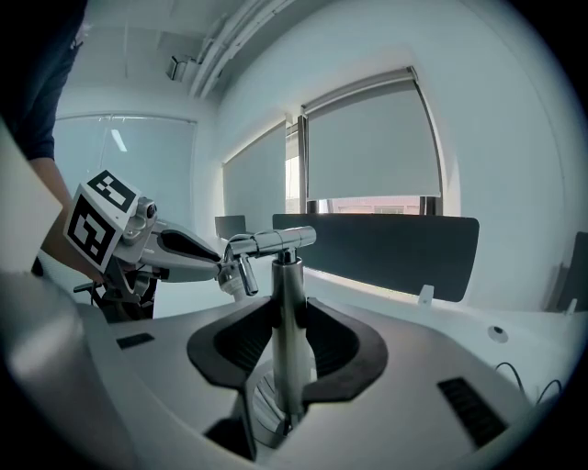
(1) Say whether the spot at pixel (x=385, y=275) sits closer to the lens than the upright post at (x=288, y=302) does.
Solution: No.
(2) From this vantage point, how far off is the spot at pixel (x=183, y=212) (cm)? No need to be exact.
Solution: I'd say 150 cm.
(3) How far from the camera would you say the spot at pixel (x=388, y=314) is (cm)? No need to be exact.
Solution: It's roughly 31 cm from the lens.
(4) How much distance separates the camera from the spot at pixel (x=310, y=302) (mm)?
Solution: About 94 mm from the camera.
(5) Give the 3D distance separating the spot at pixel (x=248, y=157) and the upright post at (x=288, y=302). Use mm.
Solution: Approximately 1466 mm.
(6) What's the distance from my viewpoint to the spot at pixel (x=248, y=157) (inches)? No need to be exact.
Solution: It's about 49 in away.
